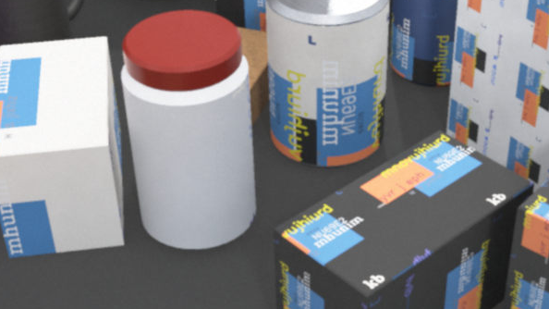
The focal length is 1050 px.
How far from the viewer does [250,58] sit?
0.717m

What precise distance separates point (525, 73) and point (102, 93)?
245 millimetres

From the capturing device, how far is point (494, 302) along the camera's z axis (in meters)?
0.561

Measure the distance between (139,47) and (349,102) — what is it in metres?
0.145

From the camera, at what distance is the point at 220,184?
57.8 centimetres

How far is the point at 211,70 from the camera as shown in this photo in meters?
0.538

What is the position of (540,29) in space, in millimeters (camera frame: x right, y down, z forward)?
(148, -70, 584)

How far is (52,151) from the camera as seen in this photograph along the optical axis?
56.8 cm

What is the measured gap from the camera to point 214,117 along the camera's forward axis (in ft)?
1.810

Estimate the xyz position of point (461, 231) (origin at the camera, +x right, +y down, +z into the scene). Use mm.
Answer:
(90, 37, 501)

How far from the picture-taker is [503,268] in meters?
0.549

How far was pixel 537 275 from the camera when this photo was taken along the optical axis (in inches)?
19.17

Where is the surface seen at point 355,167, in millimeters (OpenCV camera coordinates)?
(51, 8, 667)

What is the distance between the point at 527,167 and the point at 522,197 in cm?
11.4

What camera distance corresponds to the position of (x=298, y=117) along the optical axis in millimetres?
646
